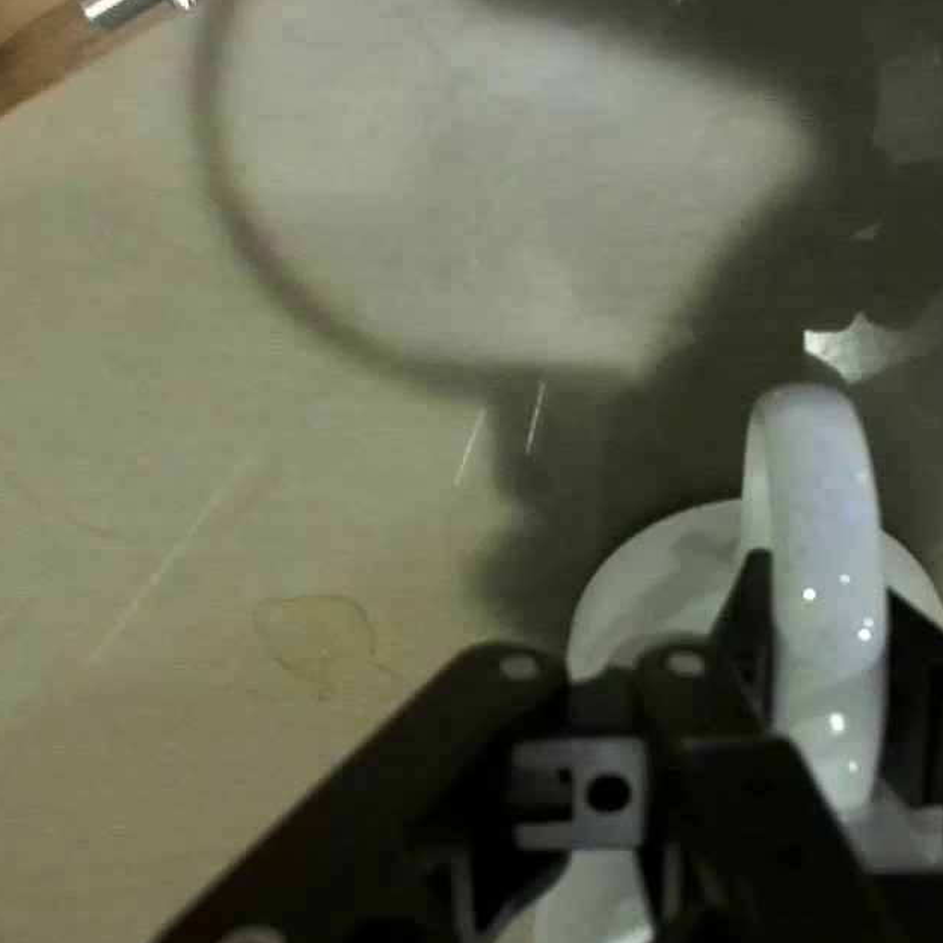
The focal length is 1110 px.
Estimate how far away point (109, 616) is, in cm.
25.0
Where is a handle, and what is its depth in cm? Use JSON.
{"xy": [807, 503], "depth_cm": 14.9}
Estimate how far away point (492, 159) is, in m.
0.20
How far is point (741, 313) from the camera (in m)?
0.21
